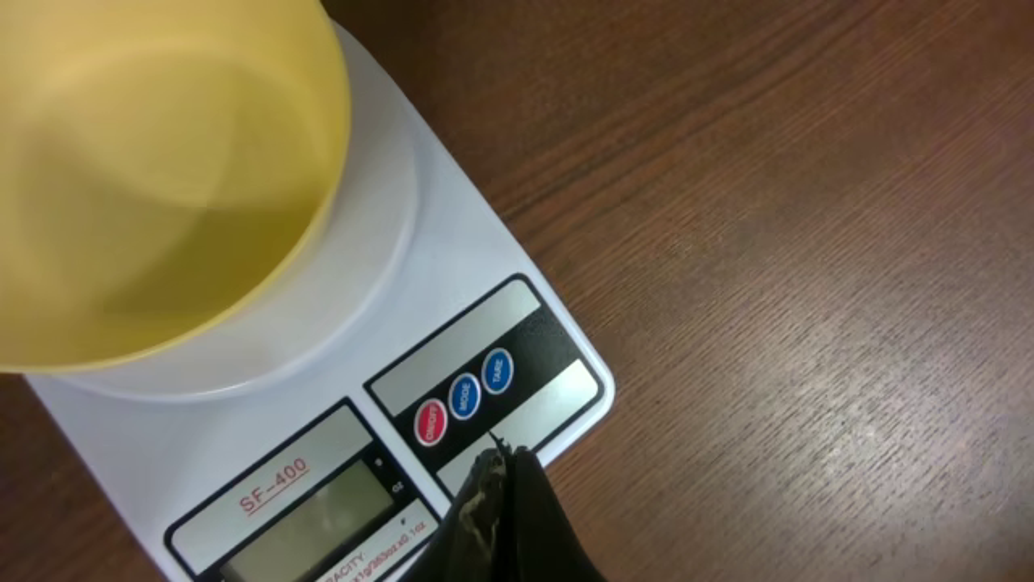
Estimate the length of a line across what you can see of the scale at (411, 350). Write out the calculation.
Real size ~ 15.2 cm
Edges: (112, 501), (490, 208)
Size in the image = sqrt((490 - 112)**2 + (501 - 208)**2) = 478 px
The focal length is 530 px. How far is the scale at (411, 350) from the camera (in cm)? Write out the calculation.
Depth = focal length * real size / size in the image = 530 * 15.2 / 478 = 16.9 cm
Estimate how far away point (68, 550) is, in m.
0.173
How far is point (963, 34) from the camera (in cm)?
27.5
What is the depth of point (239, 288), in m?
0.150
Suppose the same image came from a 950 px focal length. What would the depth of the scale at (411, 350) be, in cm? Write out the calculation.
Depth = focal length * real size / size in the image = 950 * 15.2 / 478 = 30.2 cm
